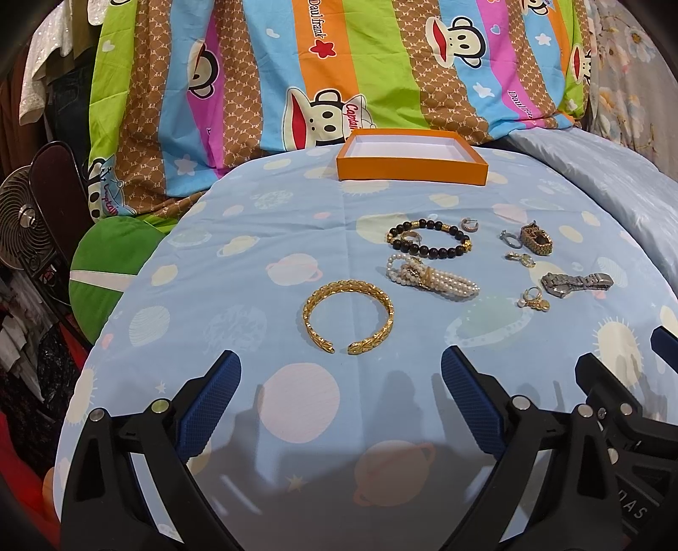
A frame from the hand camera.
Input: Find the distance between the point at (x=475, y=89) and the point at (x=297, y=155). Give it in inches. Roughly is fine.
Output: 21 in
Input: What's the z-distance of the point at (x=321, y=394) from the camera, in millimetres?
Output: 134 mm
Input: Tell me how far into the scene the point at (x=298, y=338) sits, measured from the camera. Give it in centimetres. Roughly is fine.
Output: 16 cm
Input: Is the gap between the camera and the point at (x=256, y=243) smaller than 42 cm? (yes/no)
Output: Yes
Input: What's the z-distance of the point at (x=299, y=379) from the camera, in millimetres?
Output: 142 mm
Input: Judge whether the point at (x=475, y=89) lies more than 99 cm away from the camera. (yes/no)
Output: No
